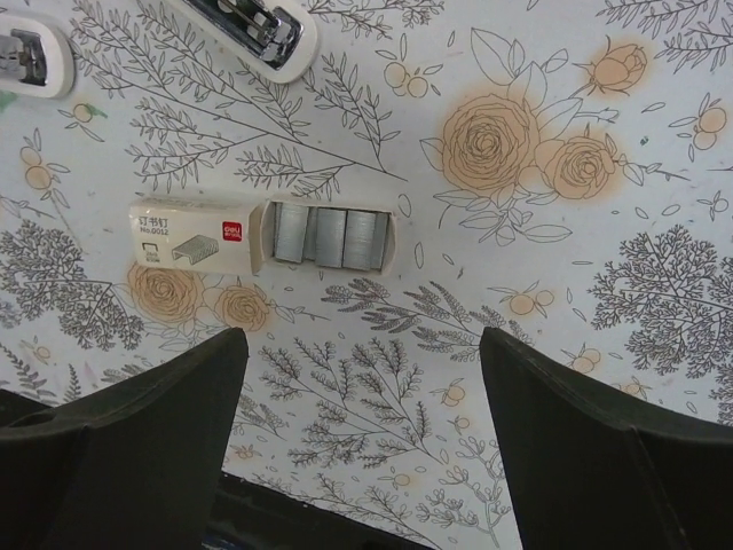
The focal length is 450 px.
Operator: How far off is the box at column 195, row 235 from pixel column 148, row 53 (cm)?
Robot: 8
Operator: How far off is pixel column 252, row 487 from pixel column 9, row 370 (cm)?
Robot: 16
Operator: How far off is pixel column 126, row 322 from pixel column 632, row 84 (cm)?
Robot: 26
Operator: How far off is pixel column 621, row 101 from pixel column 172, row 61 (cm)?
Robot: 19
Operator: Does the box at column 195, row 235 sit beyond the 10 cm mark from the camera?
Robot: Yes.
